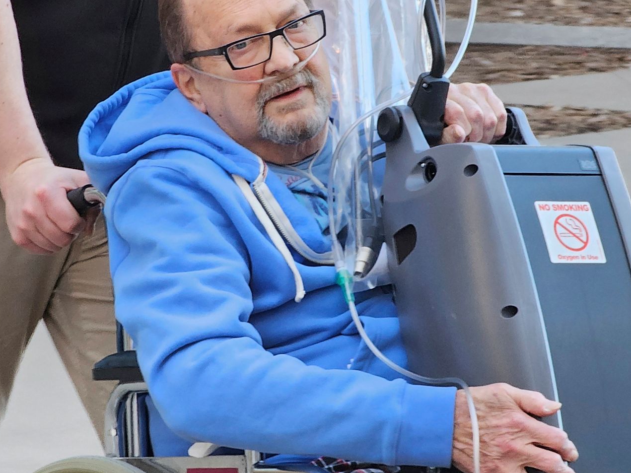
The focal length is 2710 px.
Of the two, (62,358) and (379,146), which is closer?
(379,146)

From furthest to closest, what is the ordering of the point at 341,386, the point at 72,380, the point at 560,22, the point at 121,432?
the point at 560,22, the point at 72,380, the point at 121,432, the point at 341,386

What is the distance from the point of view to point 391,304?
14.6 feet

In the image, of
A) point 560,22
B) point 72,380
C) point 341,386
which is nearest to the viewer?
point 341,386

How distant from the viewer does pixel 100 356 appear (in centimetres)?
525

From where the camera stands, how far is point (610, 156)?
13.5 feet

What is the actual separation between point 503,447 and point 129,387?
0.89 metres

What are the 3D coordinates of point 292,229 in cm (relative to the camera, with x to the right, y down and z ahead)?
(-4, -1, 423)

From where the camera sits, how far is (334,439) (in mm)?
3751

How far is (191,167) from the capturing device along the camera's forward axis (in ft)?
13.6

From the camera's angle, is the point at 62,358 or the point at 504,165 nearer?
the point at 504,165

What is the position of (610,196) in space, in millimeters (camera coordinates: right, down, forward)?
(439, -60, 4039)

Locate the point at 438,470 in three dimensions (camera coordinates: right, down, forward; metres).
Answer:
(0.18, 0.34, 3.93)

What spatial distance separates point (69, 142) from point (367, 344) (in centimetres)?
119

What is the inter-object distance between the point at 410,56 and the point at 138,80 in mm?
502

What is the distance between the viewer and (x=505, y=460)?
12.1 ft

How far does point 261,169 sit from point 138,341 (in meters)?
0.43

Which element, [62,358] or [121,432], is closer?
[121,432]

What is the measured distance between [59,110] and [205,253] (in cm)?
113

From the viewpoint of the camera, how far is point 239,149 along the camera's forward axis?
4.29 meters

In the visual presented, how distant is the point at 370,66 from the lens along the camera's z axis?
475cm

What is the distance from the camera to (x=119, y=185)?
13.7ft

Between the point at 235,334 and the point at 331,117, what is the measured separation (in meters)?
1.03
